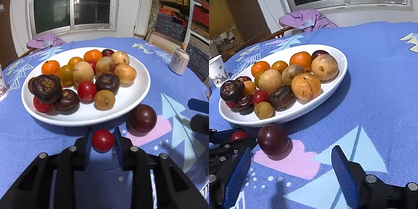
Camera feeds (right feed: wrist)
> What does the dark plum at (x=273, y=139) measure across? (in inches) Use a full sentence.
A gripper closing on the dark plum at (x=273, y=139) needs an opening of about 1.4 inches.
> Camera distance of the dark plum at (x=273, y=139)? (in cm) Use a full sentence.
The dark plum at (x=273, y=139) is at a depth of 17.2 centimeters.
